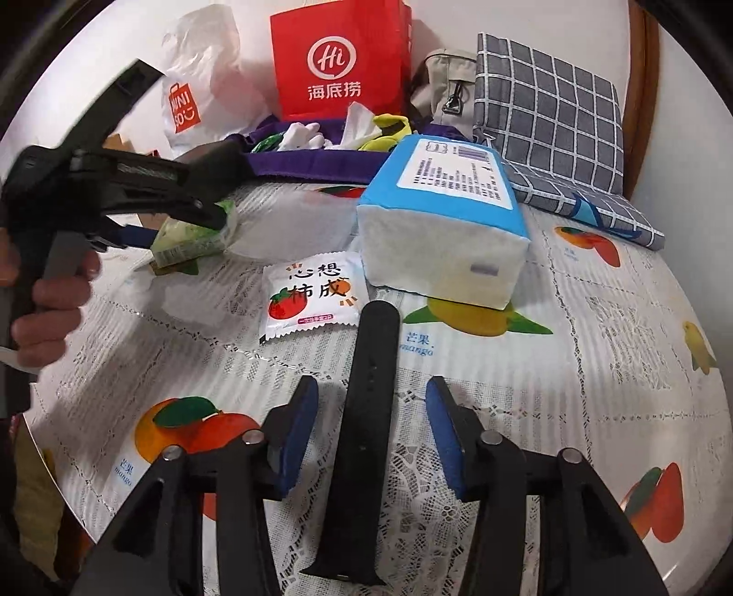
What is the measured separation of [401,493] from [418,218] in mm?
121

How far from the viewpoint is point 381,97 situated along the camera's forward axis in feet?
1.200

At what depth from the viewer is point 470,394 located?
0.399 ft

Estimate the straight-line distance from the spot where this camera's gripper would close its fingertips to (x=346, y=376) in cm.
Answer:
1.5

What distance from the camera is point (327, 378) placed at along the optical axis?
0.425 ft

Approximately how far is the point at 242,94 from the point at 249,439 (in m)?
0.558

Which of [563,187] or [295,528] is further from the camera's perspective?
[563,187]

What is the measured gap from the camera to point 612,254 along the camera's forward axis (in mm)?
205

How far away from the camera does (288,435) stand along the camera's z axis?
3.05 inches

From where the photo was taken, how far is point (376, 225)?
0.443 feet

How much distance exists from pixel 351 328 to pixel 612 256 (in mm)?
266

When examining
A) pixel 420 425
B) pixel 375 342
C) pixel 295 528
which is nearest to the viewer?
pixel 295 528

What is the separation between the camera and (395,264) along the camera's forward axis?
0.150 metres

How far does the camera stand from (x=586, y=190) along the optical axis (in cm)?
28.7

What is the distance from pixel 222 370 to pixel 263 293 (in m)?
0.056

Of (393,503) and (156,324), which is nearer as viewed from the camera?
(393,503)

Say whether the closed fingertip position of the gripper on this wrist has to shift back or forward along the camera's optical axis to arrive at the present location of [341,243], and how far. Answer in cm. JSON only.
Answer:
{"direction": "forward", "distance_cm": 7.1}

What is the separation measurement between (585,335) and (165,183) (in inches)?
10.37

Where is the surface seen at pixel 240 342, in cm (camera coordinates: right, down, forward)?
(-7.2, 1.7, 14.3)

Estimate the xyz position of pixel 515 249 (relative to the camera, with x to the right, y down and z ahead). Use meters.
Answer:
(0.070, -0.031, 0.124)

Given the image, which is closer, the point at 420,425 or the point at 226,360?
the point at 420,425

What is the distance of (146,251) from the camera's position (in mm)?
215

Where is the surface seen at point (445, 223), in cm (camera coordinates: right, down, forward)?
(3.5, -4.1, 12.5)

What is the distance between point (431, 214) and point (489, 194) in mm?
45

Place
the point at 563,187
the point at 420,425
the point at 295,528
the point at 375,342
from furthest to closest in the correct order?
the point at 563,187 > the point at 375,342 > the point at 420,425 > the point at 295,528

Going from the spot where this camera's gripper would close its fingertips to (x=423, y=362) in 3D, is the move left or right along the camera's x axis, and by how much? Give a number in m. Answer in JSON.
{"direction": "right", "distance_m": 0.023}

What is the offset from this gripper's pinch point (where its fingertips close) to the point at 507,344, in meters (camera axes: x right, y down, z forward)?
(0.072, -0.018, 0.010)
